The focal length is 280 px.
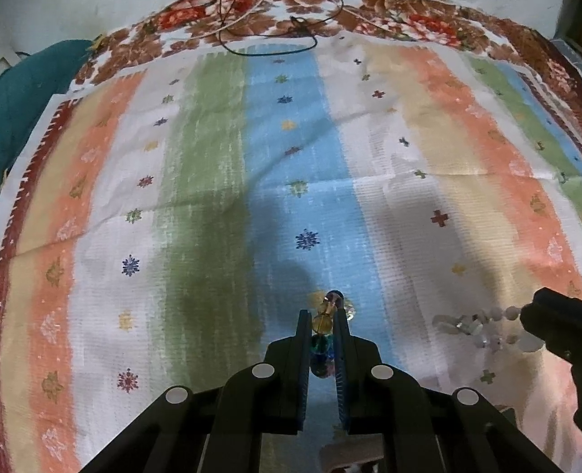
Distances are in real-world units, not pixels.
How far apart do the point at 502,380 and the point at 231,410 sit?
0.850 ft

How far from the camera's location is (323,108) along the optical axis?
1.171 feet

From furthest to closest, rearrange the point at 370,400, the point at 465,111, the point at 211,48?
the point at 211,48 → the point at 465,111 → the point at 370,400

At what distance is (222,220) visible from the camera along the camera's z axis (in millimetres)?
277

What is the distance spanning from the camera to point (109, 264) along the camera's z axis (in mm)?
255

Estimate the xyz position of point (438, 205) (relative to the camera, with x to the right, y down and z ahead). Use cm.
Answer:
(16.0, -3.6, 27.2)

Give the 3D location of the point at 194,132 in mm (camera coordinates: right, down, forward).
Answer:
(-133, -141, 344)

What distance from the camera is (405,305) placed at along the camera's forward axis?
22.6 cm

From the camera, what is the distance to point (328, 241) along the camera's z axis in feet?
0.855

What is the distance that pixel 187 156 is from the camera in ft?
1.060

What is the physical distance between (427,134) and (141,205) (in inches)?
14.65

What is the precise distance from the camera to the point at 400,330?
0.217m

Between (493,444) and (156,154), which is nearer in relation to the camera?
(493,444)

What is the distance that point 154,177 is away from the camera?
310 millimetres

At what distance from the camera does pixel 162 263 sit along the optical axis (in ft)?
0.836

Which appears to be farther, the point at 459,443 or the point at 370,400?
the point at 370,400

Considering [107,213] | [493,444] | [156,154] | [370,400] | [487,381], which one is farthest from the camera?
[156,154]

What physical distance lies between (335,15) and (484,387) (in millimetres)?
772

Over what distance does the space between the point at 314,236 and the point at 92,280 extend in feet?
0.809

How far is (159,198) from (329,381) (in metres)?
0.260

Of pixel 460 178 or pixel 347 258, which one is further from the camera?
pixel 460 178

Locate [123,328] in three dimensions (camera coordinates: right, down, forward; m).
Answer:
(-0.164, 0.085, 0.221)

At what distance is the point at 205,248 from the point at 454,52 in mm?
698
